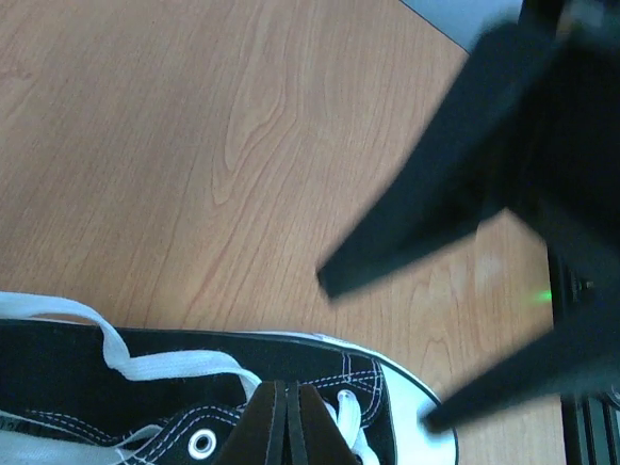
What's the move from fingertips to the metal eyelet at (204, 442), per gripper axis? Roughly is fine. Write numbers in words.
Left three centimetres, down five centimetres, forward three centimetres
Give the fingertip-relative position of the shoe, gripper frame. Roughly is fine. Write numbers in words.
Left seven centimetres, down four centimetres, forward four centimetres
